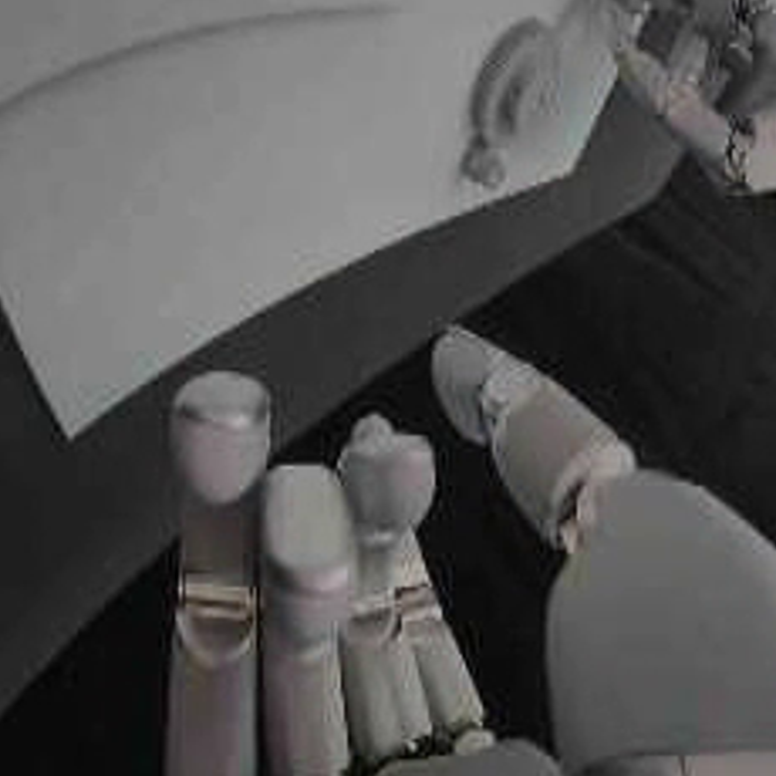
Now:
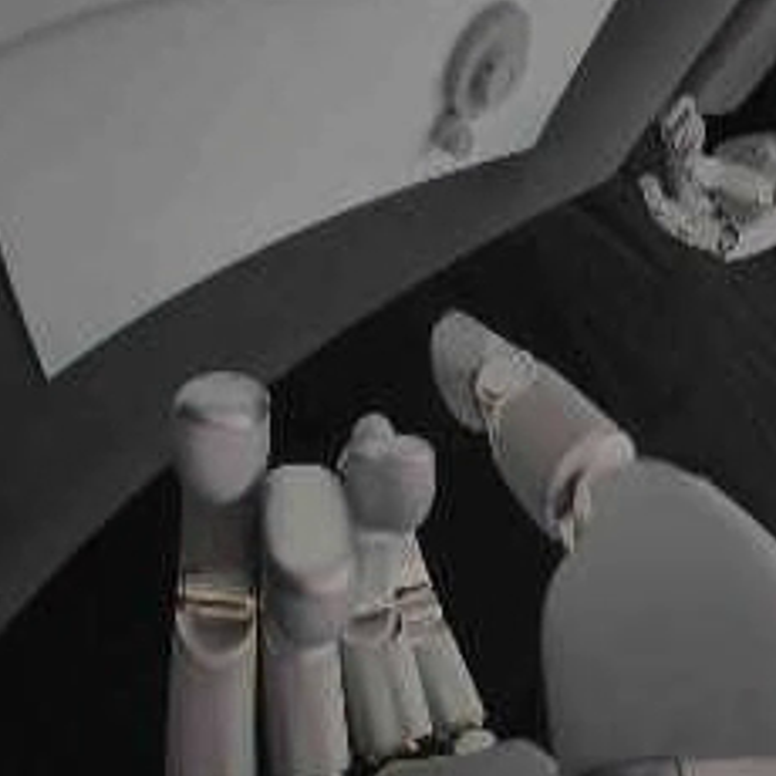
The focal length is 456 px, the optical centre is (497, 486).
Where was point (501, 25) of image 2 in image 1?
[527, 45]
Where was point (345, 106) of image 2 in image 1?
[365, 143]
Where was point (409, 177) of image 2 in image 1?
[440, 211]
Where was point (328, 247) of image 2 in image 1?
[360, 290]
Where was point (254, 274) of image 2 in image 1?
[282, 322]
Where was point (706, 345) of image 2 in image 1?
[758, 363]
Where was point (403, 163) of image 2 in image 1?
[432, 198]
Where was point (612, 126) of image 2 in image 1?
[652, 144]
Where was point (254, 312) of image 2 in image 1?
[285, 360]
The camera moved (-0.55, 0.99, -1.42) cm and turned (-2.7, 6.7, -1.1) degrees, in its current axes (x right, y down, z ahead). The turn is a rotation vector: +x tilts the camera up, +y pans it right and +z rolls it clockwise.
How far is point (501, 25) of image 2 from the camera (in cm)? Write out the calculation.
In image 1: (527, 45)
Lens distortion: too large to triangulate
Depth ≈ 18.8 cm
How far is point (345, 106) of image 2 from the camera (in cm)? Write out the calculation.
In image 1: (365, 143)
Lens distortion: too large to triangulate
Depth ≈ 16.9 cm
